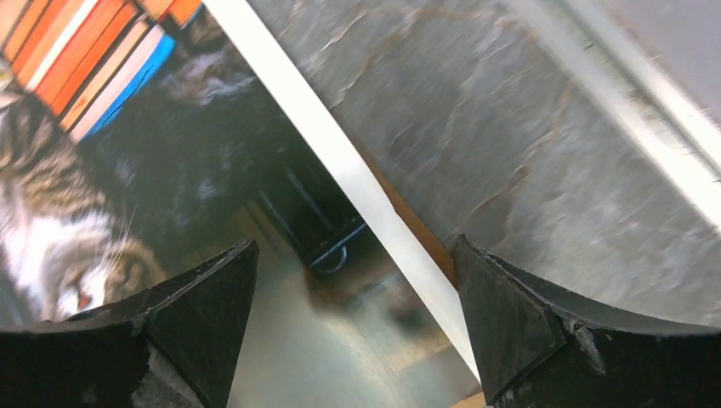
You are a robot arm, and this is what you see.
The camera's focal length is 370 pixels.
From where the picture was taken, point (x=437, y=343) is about 156 mm away.
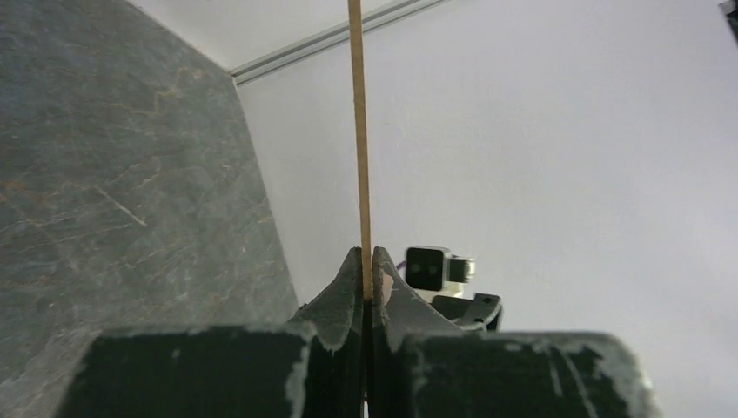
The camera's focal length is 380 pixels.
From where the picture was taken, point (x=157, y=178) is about 476 mm away.
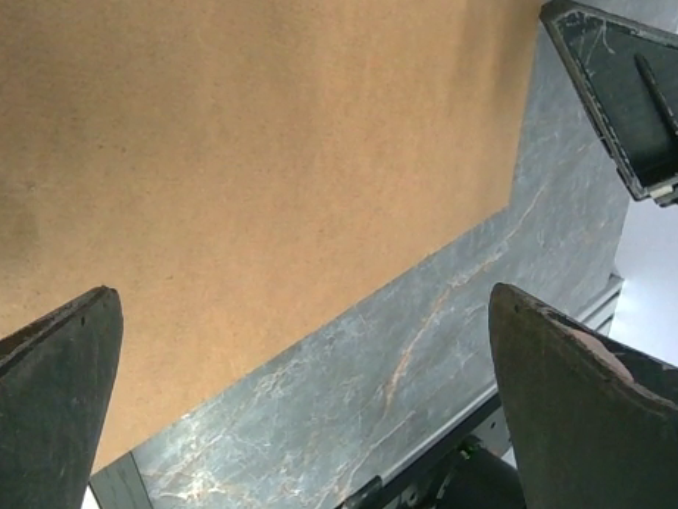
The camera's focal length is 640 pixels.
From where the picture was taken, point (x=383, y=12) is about 236 mm away.
